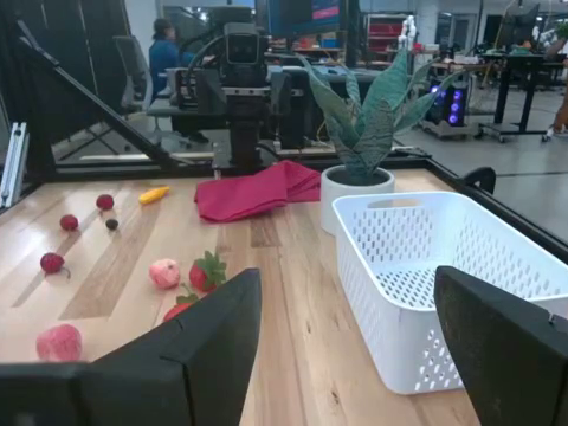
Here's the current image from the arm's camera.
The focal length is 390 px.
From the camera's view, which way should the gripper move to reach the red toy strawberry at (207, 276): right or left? Left
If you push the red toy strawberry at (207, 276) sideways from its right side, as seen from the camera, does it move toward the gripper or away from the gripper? Away from the gripper
